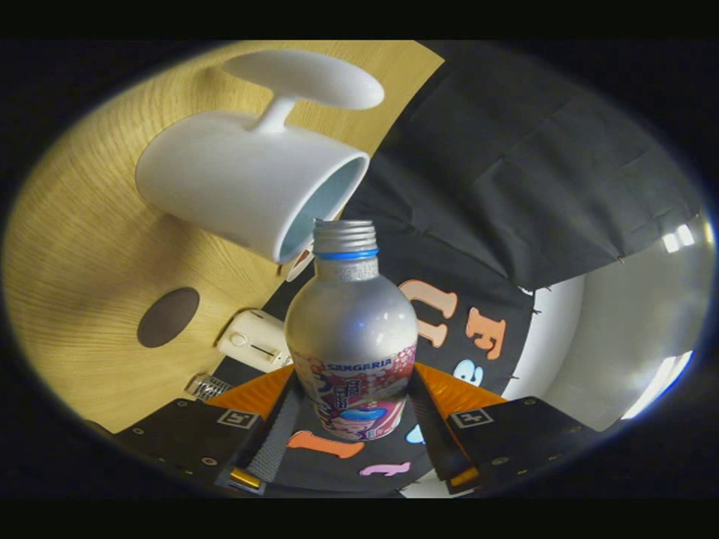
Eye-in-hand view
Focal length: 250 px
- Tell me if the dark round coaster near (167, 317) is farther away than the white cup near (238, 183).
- Yep
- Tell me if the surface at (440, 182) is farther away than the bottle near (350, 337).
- Yep
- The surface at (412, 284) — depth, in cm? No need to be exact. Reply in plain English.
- From the lens, the surface at (412, 284) is about 96 centimeters away.
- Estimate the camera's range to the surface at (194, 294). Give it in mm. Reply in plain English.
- Seen from the camera, the surface at (194, 294) lies at a depth of 208 millimeters.
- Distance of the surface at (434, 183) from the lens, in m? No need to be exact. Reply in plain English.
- From where the picture was taken, the surface at (434, 183) is about 0.78 meters away.
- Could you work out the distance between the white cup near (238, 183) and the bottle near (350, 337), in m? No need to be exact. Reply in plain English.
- The Euclidean distance from the white cup near (238, 183) to the bottle near (350, 337) measures 0.08 meters.
